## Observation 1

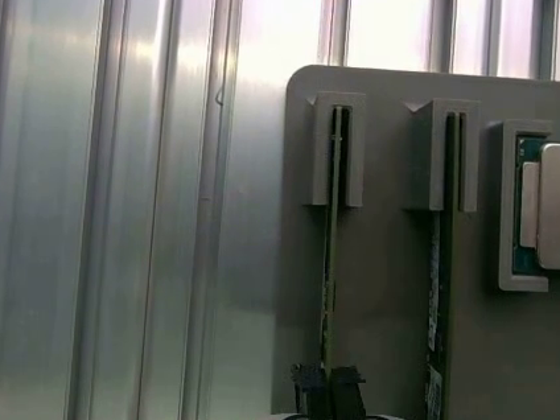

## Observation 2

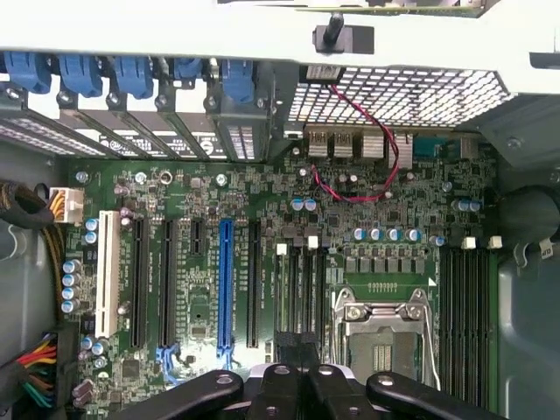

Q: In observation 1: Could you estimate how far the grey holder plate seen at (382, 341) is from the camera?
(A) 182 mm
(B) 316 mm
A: (A)
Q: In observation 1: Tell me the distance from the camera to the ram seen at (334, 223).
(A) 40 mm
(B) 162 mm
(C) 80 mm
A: (B)
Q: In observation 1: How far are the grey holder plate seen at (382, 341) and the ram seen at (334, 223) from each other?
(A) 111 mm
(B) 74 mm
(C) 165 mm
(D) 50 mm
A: (D)
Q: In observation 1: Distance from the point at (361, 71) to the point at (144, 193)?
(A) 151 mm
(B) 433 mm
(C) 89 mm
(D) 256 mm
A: (C)
